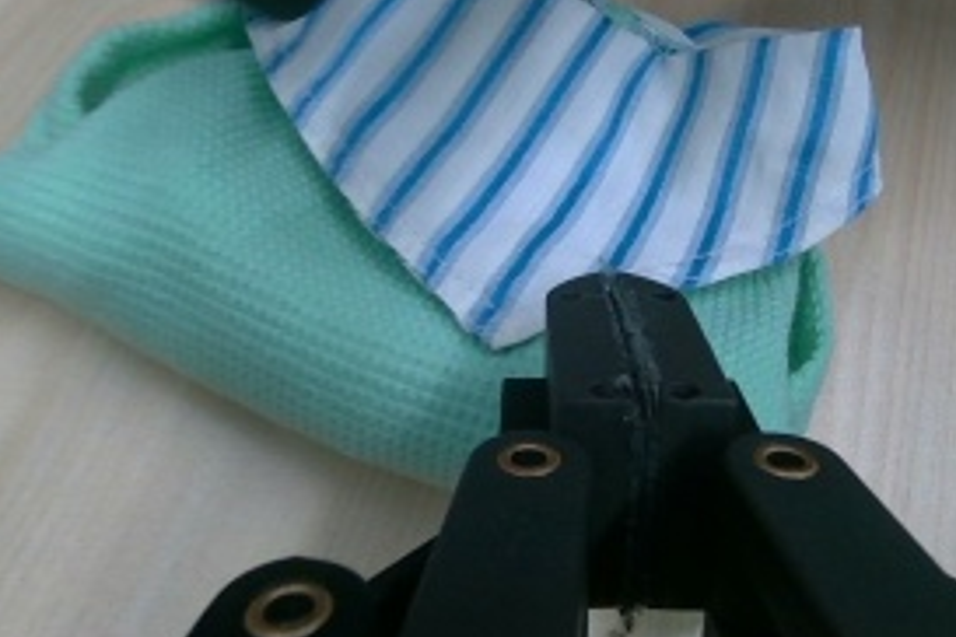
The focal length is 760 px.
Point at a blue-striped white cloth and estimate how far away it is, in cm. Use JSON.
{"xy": [555, 141], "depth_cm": 15.1}
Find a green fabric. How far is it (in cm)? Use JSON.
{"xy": [159, 211], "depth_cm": 14.0}
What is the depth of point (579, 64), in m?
0.159
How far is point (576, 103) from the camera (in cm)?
15.6
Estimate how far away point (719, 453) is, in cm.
7.4
